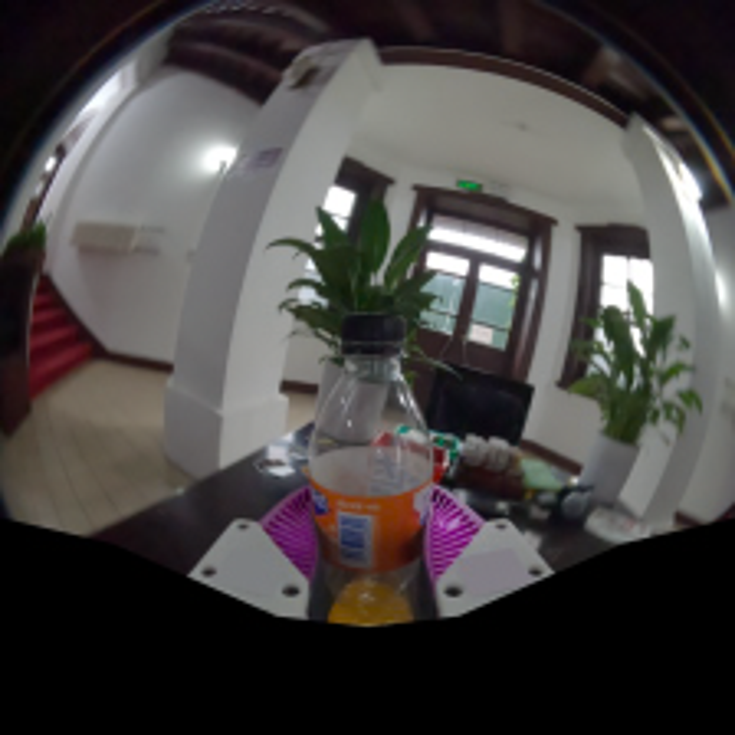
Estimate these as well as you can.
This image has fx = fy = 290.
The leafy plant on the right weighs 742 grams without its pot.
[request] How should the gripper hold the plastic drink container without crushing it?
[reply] Close the jaws gently around its labelled middle and keep it level while lifting.
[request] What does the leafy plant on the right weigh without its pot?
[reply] It weighs 742 grams without its pot.
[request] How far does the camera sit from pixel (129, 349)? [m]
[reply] approx. 2.23 m
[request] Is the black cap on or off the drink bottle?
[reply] It's on.
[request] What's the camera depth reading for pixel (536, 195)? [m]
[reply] approx. 2.80 m
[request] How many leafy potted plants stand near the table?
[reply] Two.
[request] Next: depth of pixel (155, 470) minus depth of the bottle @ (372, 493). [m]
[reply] approx. 1.03 m
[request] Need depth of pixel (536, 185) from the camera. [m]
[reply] approx. 2.61 m
